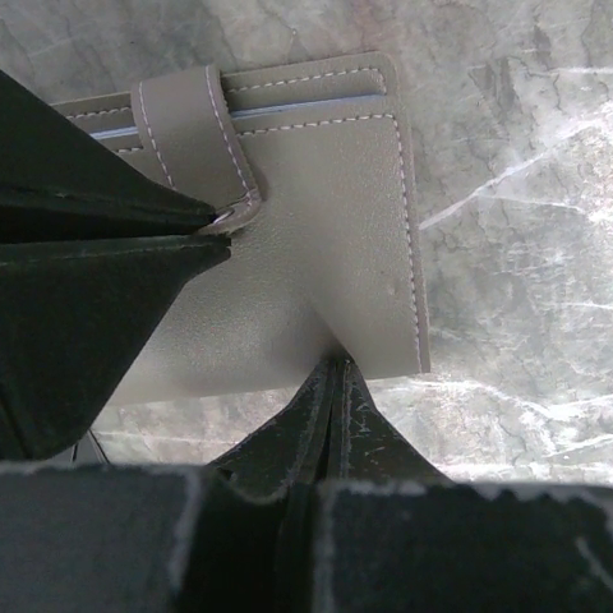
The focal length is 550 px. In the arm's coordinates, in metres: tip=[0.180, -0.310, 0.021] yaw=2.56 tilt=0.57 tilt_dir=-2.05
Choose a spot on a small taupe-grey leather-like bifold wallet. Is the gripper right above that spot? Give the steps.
Small taupe-grey leather-like bifold wallet: pixel (275, 141)
Where the gripper would land: (344, 357)
Gap right in the picture ≈ -0.014 m
Gap up in the picture ≈ 0.060 m
Picture right, in the arm's axes = (cos(yaw), sin(yaw)) = (cos(2.56), sin(2.56)) = (-0.836, 0.549)
Picture up, in the arm's axes = (-sin(yaw), cos(yaw)) = (-0.549, -0.836)
Move = gap right × picture right + gap up × picture up = -0.014 × (-0.836, 0.549) + 0.060 × (-0.549, -0.836) = (-0.021, -0.058) m
Goal = tip + move = (0.180, -0.310) + (-0.021, -0.058) = (0.159, -0.368) m
Distance to move = √((-0.021)² + (-0.058)²) = 0.062 m
Lined up (within 0.02 m)? 0.062 ≥ 0.02, so no
